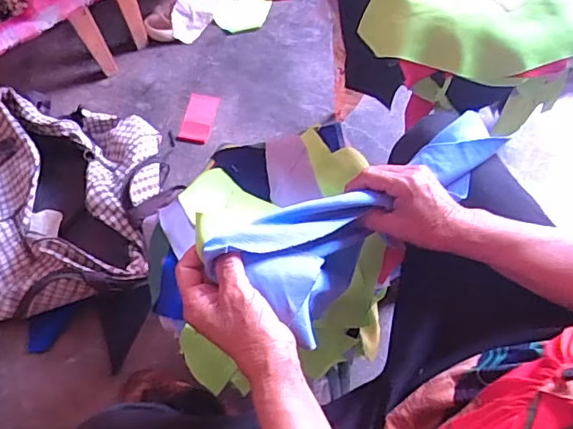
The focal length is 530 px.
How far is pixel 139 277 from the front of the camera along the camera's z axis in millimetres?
941

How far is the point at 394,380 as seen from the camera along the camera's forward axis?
1.658 feet

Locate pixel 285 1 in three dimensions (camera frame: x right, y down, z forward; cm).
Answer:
(-0.4, -55.1, 137.4)

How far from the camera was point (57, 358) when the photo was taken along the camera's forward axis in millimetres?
950

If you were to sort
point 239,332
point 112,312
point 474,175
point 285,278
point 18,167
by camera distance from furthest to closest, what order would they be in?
point 18,167
point 112,312
point 474,175
point 285,278
point 239,332

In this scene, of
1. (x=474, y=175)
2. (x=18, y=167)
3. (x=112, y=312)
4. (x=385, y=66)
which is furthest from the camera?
(x=18, y=167)

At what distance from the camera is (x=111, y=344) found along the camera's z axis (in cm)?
95.3

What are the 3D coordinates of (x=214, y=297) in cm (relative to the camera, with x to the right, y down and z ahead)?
(-5.7, 6.7, 42.4)

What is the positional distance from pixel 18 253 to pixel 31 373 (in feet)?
0.734

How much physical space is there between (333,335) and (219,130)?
0.640 metres

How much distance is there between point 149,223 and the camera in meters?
0.756

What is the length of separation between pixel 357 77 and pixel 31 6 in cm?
66.9

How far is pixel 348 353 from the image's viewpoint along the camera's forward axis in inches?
27.66

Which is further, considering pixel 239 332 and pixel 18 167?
pixel 18 167

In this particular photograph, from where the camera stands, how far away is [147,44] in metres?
1.320

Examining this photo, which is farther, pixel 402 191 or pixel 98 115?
pixel 98 115

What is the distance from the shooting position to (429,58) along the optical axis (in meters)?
0.647

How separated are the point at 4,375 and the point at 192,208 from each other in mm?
520

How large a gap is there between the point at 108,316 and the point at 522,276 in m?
0.728

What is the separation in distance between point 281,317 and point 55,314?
0.675 meters

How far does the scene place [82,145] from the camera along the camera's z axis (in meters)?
1.095

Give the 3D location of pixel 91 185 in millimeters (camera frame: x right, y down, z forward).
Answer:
(-375, -56, 1018)
